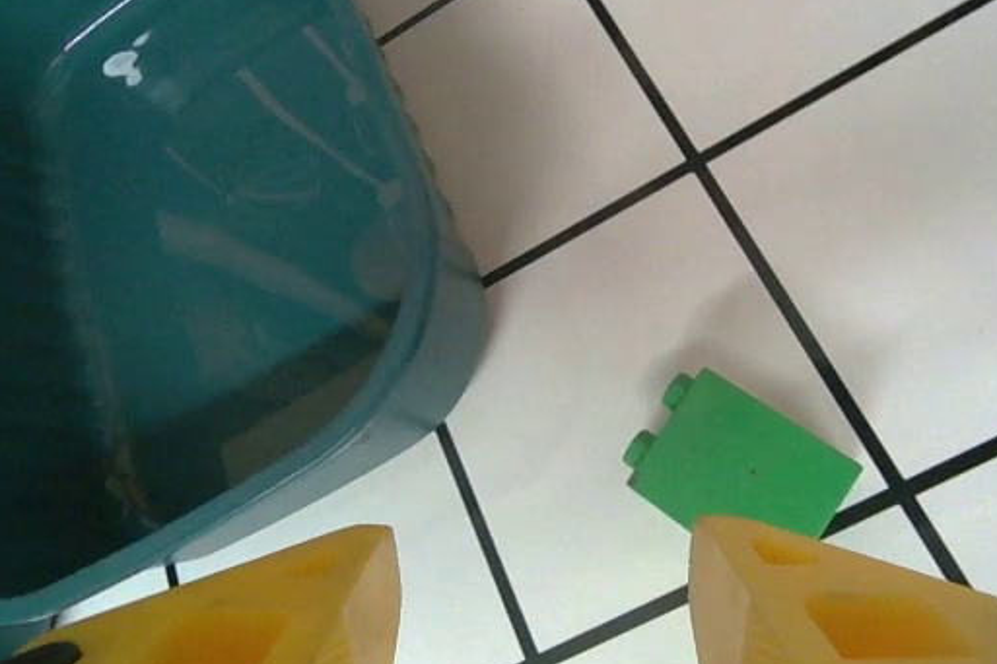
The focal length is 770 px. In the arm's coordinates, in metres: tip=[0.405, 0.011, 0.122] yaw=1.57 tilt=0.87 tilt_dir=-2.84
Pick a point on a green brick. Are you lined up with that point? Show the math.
Green brick: at (729, 455)
Where the gripper would land if lowered vertically: (684, 560)
Error right in the picture ≈ 0.016 m
Error up in the picture ≈ 0.021 m
Picture right, in the arm's axes = (cos(yaw), sin(yaw)) = (cos(1.57), sin(1.57)) = (0.001, 1.000)
Picture up, in the arm's axes = (-sin(yaw), cos(yaw)) = (-1.000, 0.001)
Move = error right × picture right + error up × picture up = 0.016 × (0.001, 1.000) + 0.021 × (-1.000, 0.001) = (-0.021, 0.016) m
Target = tip + move = (0.405, 0.011) + (-0.021, 0.016) = (0.384, 0.027) m
Length of the move = √((-0.021)² + 0.016²) = 0.026 m
Lined up (within 0.02 m)? 0.026 ≥ 0.02, so no
